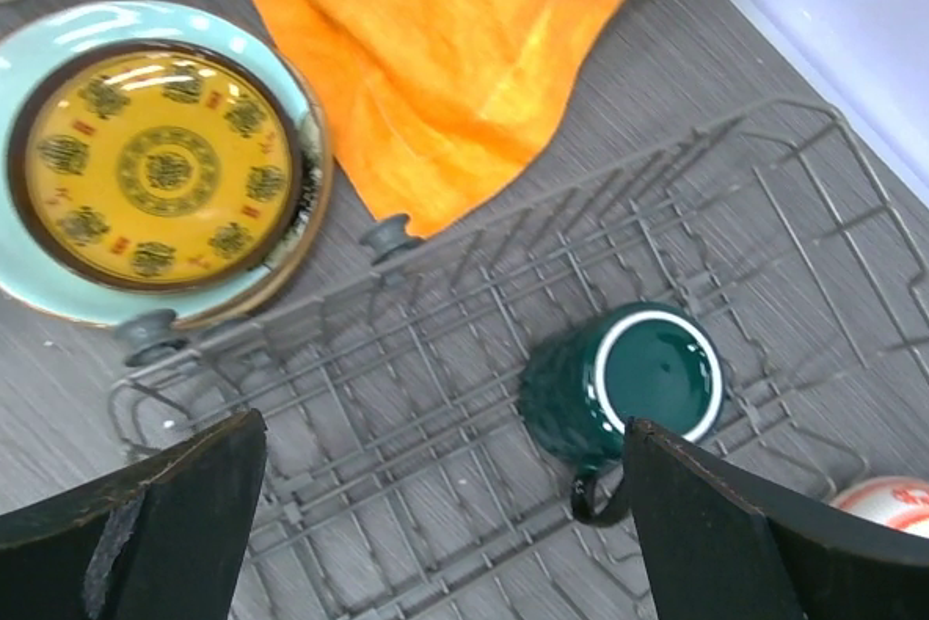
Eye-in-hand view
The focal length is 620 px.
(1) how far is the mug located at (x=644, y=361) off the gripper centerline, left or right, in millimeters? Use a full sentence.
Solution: The off-center distance of the mug located at (x=644, y=361) from the gripper centerline is 97mm to the right.
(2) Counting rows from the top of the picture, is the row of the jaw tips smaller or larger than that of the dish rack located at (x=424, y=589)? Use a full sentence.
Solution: The row number is smaller for the jaw tips.
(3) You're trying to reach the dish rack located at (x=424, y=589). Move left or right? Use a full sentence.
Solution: Relative to the end effector, the dish rack located at (x=424, y=589) falls on the left.
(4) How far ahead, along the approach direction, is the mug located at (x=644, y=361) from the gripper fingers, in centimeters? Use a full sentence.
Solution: For the fingertips to be even with the mug located at (x=644, y=361), the arm must advance 11.1cm.
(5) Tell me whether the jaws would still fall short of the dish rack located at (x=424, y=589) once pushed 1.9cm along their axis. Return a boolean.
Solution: True
